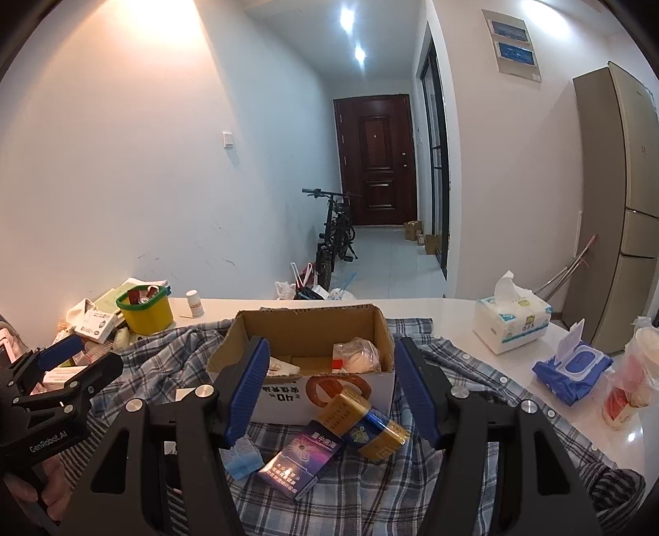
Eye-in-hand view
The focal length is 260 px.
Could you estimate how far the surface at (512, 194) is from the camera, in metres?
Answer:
approximately 1.160 metres
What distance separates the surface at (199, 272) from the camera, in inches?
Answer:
approximately 42.3 inches
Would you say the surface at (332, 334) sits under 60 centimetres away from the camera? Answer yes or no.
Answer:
yes
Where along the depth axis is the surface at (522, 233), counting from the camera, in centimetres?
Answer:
approximately 121.5 centimetres
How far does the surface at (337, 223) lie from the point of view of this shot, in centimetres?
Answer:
approximately 237.8 centimetres
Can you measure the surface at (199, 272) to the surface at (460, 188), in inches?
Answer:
approximately 56.9 inches
